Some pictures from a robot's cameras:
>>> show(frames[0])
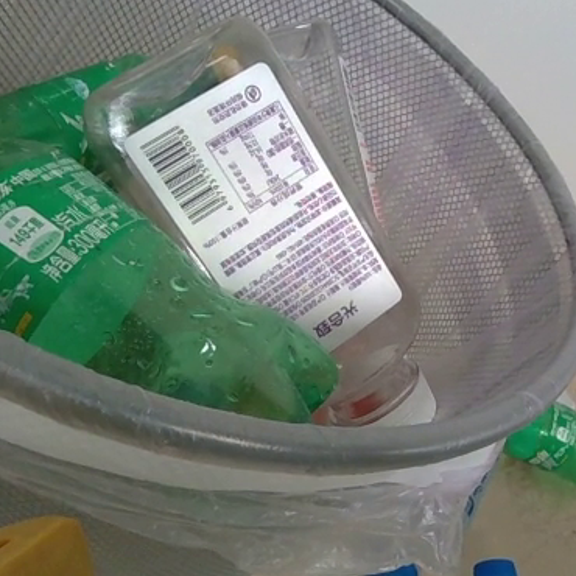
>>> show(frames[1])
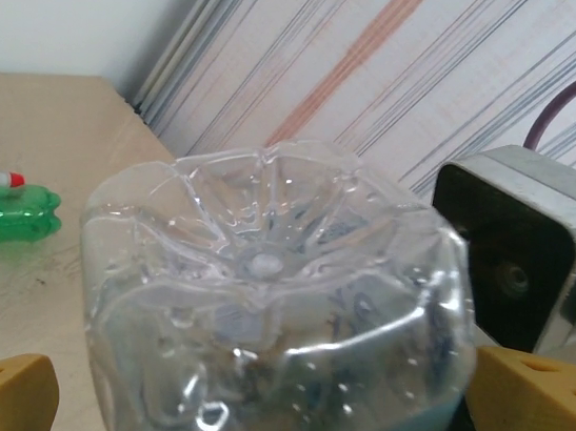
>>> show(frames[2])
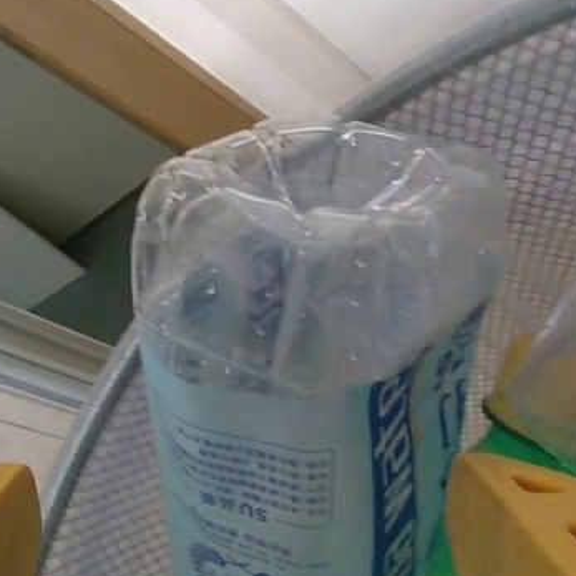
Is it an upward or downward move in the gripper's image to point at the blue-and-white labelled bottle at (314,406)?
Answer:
Up.
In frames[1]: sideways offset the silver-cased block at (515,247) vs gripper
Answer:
Right 6.6 centimetres.
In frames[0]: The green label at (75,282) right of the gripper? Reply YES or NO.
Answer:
NO.
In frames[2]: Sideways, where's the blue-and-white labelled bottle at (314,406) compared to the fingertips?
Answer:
Right 1.1 centimetres.
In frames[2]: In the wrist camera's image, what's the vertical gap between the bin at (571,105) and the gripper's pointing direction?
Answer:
Up 4.3 centimetres.
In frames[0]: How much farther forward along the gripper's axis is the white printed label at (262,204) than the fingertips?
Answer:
12.6 centimetres.
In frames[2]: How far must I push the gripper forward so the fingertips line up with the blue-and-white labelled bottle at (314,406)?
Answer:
0.5 centimetres.
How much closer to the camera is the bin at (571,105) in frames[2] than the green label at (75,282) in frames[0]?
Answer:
2.1 centimetres.
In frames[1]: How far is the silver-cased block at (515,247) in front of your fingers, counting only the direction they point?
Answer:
2.1 centimetres.
